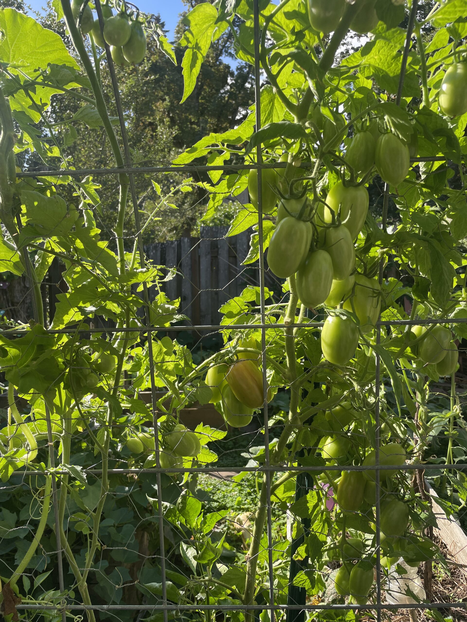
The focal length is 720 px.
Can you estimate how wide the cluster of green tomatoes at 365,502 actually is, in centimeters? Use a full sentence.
A grasp on the cluster of green tomatoes at 365,502 requires a jaw opening of about 11.0 cm.

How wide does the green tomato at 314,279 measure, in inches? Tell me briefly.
Measured across, the green tomato at 314,279 comes to 1.8 in.

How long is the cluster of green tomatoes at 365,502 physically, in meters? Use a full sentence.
In the real world, the longest dimension of the cluster of green tomatoes at 365,502 is about 0.315 m.

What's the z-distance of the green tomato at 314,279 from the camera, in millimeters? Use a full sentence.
From where the picture was taken, the green tomato at 314,279 is about 904 mm away.

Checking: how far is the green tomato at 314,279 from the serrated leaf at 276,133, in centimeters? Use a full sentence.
distance from the green tomato at 314,279 to the serrated leaf at 276,133 is roughly 18.5 cm

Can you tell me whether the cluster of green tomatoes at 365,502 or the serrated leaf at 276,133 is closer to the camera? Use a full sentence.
The cluster of green tomatoes at 365,502 and the serrated leaf at 276,133 differ in depth, and the closer of them is the serrated leaf.

